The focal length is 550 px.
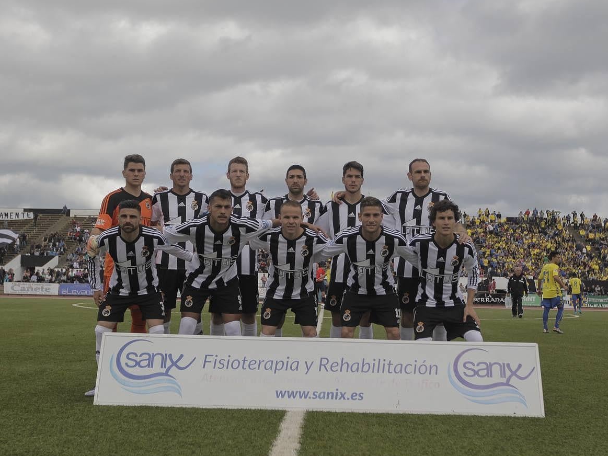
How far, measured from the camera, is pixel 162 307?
18.1ft

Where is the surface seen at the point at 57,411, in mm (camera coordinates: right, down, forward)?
(-2055, 1526, 4520)

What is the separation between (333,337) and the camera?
21.0ft

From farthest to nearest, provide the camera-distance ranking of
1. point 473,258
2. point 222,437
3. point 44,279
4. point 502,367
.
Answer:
point 44,279
point 473,258
point 502,367
point 222,437

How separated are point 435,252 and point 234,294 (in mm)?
2142

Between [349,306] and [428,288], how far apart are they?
2.74 ft

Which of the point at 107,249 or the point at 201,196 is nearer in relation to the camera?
the point at 107,249

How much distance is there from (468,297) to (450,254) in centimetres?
52

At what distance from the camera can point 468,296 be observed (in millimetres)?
5734

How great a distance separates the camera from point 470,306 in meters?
5.38

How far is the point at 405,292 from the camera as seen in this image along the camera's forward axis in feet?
20.7

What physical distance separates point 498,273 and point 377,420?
32454 millimetres

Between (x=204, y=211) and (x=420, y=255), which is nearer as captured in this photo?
(x=420, y=255)

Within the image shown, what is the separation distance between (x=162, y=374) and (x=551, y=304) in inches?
428

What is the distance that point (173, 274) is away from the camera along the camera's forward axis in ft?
21.2

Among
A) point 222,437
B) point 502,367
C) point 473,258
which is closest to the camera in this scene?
point 222,437

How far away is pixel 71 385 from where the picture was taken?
5.58 metres

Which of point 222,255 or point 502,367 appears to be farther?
point 222,255

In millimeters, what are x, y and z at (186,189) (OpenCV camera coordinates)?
(-1440, -476, 6683)

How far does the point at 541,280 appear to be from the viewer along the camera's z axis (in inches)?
538

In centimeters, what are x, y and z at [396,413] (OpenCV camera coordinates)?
(77, 155, 457)

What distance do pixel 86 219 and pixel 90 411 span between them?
47943 mm

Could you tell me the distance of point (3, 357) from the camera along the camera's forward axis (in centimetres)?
732
